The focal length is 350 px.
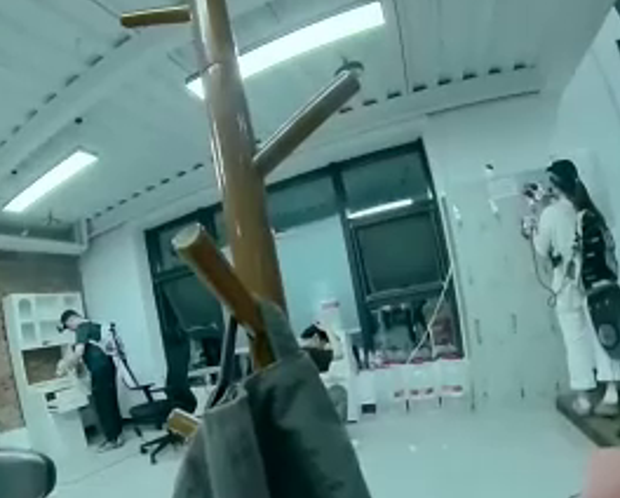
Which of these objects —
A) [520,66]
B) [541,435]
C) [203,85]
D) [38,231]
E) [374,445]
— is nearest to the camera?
[203,85]

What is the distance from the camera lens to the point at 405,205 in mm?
3474

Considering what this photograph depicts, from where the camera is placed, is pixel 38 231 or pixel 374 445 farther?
pixel 38 231

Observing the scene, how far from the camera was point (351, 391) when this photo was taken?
281.7 centimetres

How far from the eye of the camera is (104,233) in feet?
13.292

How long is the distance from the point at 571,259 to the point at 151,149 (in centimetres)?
336.8

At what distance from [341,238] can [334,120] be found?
112.6 cm

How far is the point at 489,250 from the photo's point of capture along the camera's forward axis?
2494 mm

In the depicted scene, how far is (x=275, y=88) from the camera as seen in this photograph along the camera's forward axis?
9.213 feet

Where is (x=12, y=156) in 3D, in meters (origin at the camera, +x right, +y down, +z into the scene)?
(-2.184, -0.823, 2.199)

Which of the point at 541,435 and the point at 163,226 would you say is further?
the point at 163,226

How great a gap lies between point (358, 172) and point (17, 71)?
297.5cm

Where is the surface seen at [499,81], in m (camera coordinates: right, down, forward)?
(1.645, -1.526, 2.957)

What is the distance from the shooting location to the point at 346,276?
3.546 m

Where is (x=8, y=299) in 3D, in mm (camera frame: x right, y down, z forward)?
(-3319, 388, 3109)

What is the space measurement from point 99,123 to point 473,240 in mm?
2965

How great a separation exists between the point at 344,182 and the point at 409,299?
1359 mm

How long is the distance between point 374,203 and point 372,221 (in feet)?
0.634

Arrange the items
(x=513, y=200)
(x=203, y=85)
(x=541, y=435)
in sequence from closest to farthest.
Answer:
(x=203, y=85), (x=541, y=435), (x=513, y=200)

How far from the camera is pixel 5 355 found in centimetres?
293.5

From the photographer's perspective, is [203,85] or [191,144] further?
[191,144]

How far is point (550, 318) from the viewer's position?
2.274 m

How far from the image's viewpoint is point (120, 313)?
3866mm
